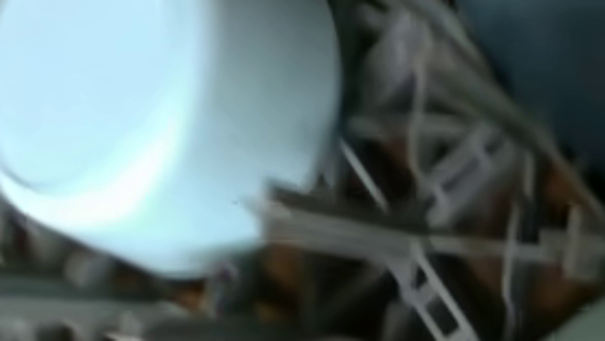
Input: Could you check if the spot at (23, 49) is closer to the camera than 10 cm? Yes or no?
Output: no
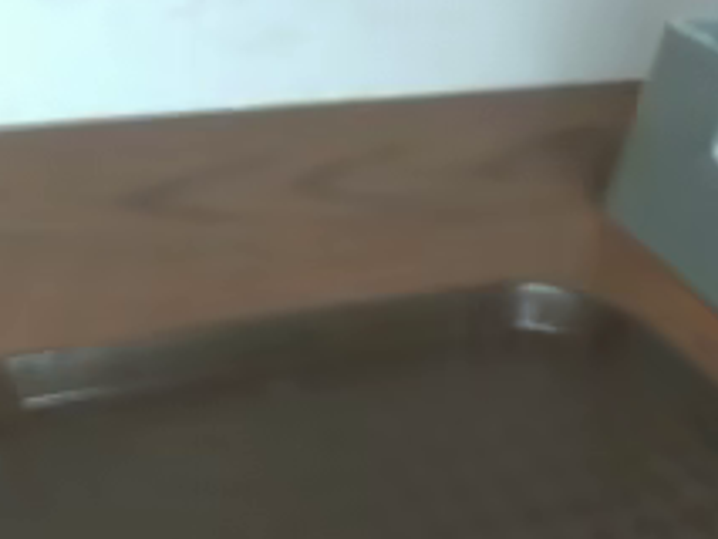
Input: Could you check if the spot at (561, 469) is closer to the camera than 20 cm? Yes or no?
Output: no
